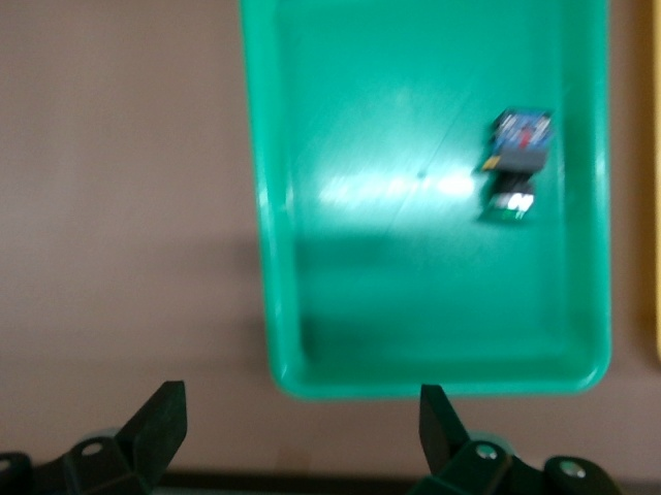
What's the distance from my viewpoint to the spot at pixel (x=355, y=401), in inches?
Around 13.1 in.
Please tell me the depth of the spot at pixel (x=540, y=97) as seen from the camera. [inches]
Somewhere near 11.7 in.
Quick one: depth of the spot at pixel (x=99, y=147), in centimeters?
Roughly 33.8 cm from the viewpoint.
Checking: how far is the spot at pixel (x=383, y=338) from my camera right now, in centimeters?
The depth is 32.6 cm.
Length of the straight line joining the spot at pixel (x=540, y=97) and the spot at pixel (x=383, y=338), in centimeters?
About 22.1 cm, straight-line.
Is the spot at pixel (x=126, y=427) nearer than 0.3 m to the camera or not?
yes
